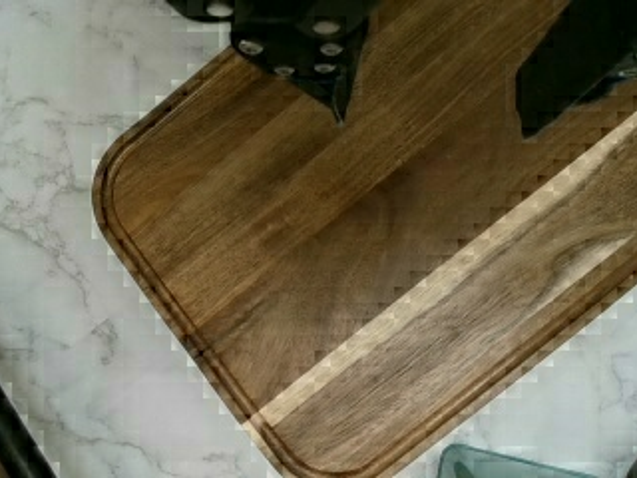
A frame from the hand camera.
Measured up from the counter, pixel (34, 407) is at 0.000 m.
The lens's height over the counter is 0.448 m.
